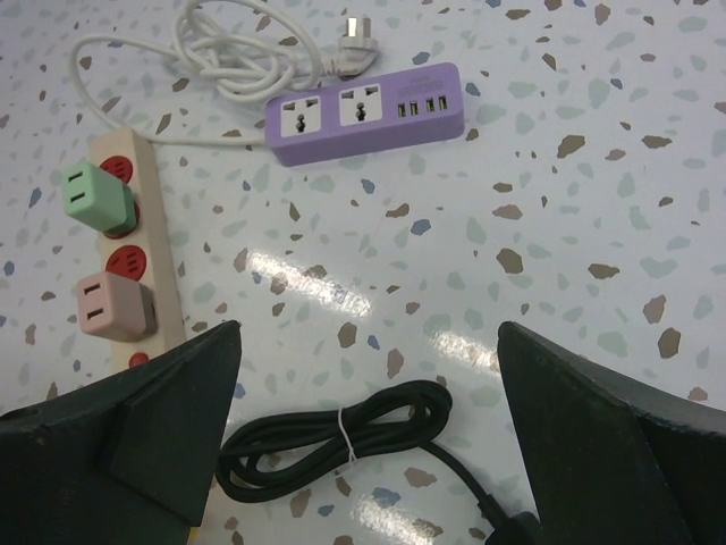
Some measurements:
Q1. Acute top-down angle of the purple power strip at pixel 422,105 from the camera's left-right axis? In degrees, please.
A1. 4 deg.

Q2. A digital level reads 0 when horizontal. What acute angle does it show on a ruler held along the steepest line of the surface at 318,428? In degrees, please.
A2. 14 deg.

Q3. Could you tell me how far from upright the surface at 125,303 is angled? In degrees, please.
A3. 14 deg.

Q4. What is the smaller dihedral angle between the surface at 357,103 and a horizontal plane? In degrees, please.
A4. 2 deg.

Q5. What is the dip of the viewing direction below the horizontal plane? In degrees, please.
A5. 69 deg.

